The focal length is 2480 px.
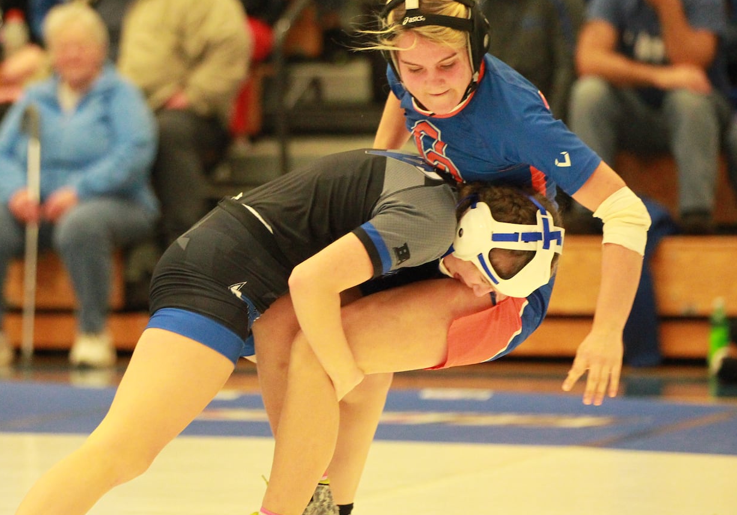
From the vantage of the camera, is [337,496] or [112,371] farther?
[112,371]

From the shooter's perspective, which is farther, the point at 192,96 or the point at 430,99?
the point at 192,96

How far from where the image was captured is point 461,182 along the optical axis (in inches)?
217

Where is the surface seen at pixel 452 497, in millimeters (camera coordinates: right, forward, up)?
(222, 6565, -635)

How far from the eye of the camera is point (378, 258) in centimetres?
491

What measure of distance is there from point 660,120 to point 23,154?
3.55 m

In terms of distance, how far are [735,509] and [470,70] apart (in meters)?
1.53

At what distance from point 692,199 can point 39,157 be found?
3646mm

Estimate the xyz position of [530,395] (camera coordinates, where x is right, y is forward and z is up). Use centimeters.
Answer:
(71, 1095, -61)

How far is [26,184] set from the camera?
13559 millimetres

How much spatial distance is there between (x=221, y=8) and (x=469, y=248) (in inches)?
359

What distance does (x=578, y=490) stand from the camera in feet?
21.9

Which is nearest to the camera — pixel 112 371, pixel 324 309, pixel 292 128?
pixel 324 309

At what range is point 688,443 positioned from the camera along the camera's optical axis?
8.37 m

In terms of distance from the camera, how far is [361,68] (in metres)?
16.4

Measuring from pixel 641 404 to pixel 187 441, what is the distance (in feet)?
7.76

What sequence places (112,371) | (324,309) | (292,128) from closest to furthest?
(324,309), (112,371), (292,128)

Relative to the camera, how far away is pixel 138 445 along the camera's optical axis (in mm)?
4692

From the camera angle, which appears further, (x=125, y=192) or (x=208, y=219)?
(x=125, y=192)

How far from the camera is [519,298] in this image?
5516mm

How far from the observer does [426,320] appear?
524 centimetres

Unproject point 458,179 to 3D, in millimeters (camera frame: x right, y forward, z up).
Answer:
(201, 5550, 175)

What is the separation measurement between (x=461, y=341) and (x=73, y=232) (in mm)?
7878
